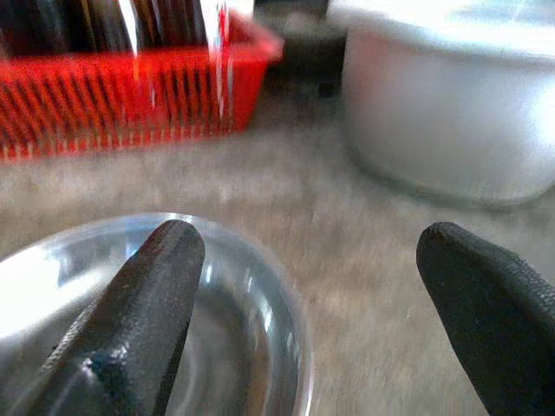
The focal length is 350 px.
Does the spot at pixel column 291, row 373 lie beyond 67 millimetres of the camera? yep
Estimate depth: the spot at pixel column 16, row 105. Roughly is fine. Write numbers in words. two hundred seventy-one millimetres
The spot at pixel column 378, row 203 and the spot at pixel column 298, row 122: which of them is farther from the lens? the spot at pixel column 298, row 122
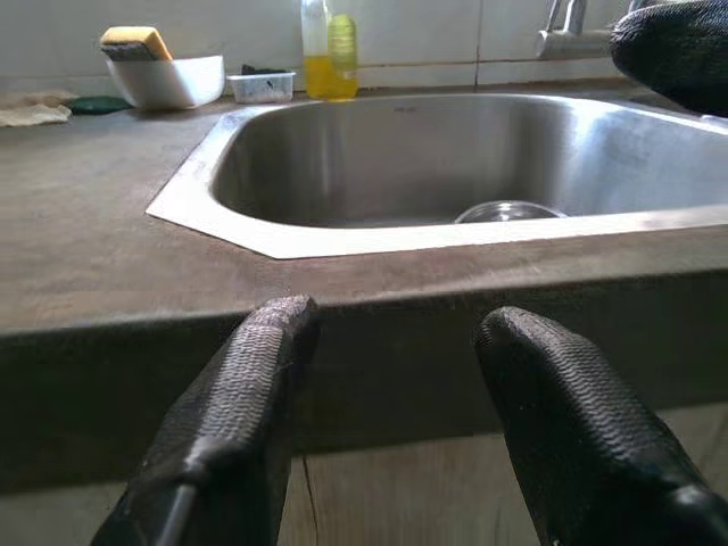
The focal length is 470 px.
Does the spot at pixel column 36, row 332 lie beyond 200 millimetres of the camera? nope
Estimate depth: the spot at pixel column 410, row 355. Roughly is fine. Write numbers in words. one hundred seventy-six millimetres
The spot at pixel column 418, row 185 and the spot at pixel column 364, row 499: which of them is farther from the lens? the spot at pixel column 418, row 185
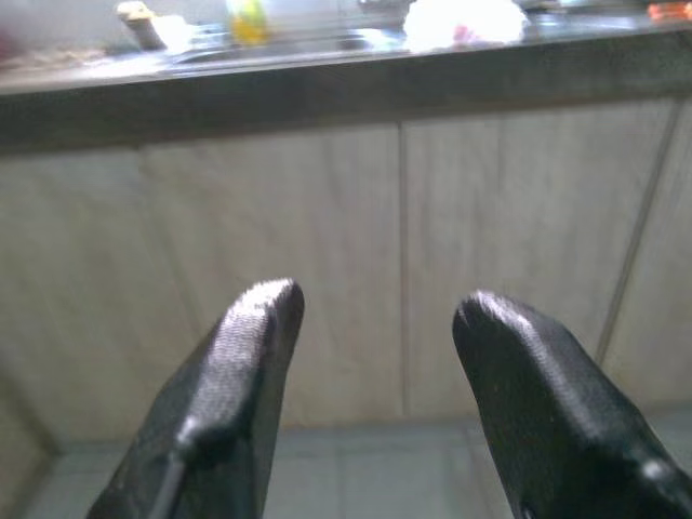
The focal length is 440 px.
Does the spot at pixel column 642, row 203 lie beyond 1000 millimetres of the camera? nope
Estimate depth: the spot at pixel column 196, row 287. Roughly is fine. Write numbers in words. seven hundred ninety-six millimetres
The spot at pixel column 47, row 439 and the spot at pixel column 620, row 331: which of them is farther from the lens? the spot at pixel column 47, row 439
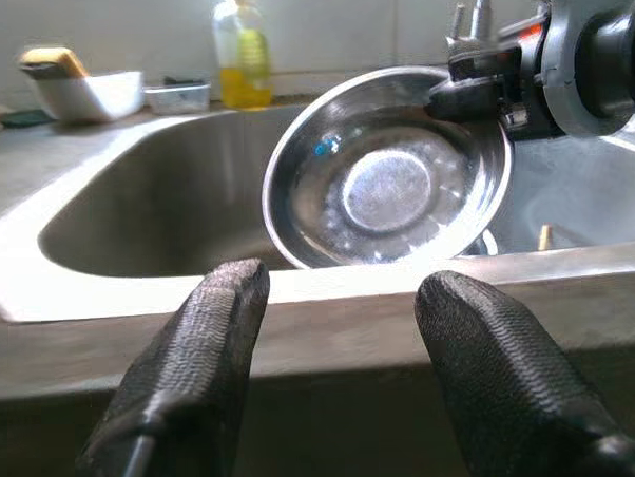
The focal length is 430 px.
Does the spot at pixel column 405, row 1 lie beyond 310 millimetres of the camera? yep
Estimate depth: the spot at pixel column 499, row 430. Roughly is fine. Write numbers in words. sixty-five millimetres
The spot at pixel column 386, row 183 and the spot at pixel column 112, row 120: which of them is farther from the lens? the spot at pixel column 112, row 120
